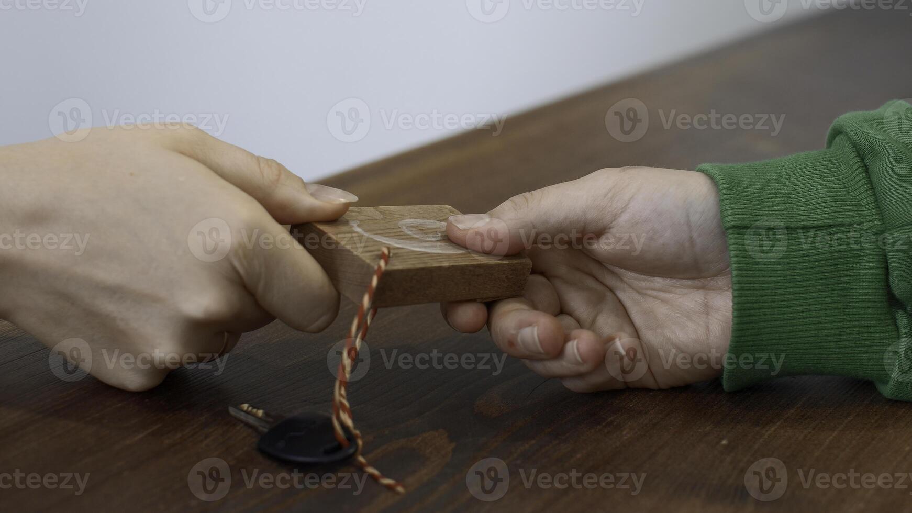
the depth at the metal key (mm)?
The metal key sits about 437 millimetres away.
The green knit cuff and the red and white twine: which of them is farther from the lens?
The green knit cuff is the more distant one.
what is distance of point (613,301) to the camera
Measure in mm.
The camera is 565 millimetres from point (613,301).
